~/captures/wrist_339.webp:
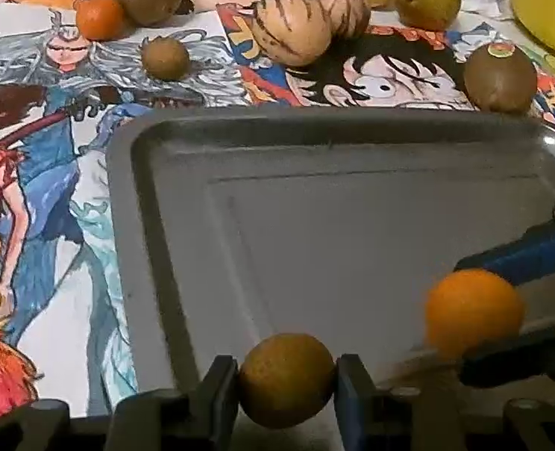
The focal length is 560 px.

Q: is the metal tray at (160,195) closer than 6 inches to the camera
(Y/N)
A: N
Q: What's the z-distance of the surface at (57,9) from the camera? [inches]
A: 14.4 inches
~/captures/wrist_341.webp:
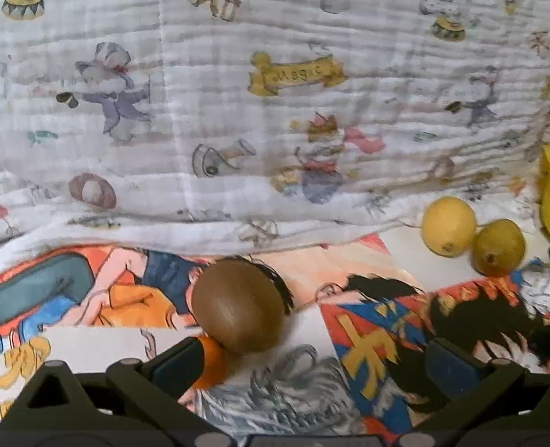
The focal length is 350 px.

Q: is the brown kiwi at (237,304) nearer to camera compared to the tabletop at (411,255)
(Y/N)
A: Y
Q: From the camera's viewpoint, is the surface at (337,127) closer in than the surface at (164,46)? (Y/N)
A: N
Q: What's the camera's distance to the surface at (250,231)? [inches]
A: 11.0 inches
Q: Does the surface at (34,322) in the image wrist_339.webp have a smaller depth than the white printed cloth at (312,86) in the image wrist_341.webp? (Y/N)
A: Y
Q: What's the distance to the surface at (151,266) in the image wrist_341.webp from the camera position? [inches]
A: 10.1 inches
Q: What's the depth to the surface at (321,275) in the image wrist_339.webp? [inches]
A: 9.1 inches
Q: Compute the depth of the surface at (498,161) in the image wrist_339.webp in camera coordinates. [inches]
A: 12.8 inches
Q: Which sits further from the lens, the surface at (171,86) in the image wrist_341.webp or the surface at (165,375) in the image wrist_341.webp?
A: The surface at (171,86) in the image wrist_341.webp
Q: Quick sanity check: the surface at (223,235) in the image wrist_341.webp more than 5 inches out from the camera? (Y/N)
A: Y
